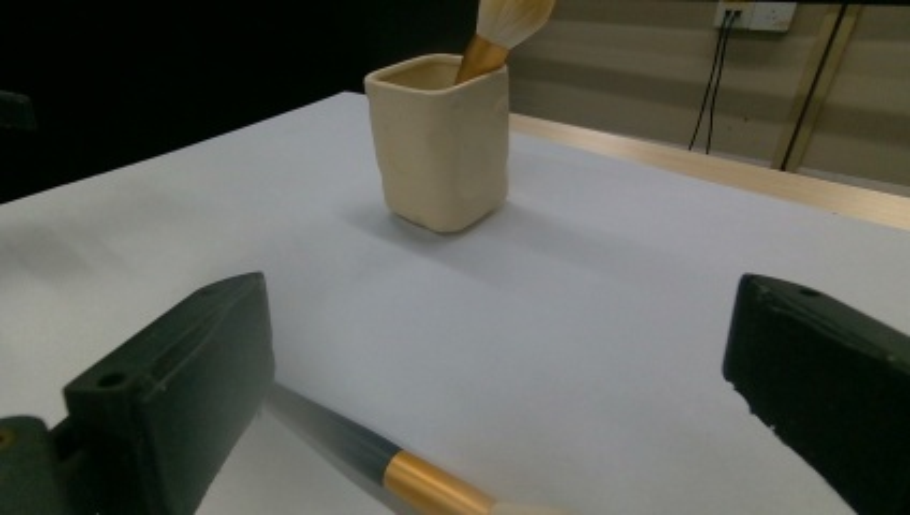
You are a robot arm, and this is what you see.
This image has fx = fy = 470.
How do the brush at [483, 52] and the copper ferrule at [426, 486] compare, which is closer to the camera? copper ferrule
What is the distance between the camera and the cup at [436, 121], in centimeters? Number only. 29.0
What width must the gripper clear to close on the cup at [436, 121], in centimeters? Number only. 9.5
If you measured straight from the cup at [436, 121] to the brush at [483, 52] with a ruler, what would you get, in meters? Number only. 0.059
